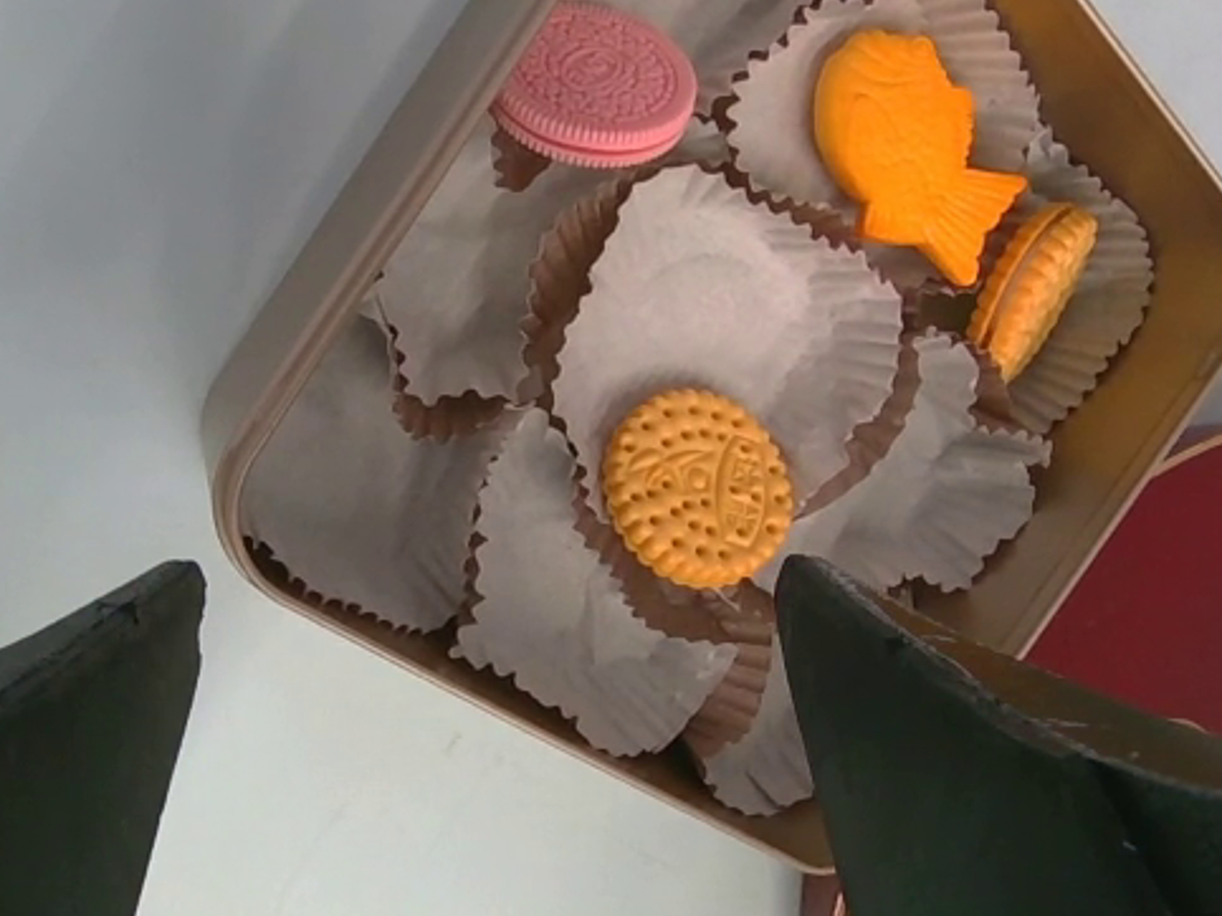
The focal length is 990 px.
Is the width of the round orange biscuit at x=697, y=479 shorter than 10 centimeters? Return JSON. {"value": true}
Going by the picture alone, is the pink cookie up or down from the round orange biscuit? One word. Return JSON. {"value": "up"}
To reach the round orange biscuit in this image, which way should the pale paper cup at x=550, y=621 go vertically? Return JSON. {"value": "up"}
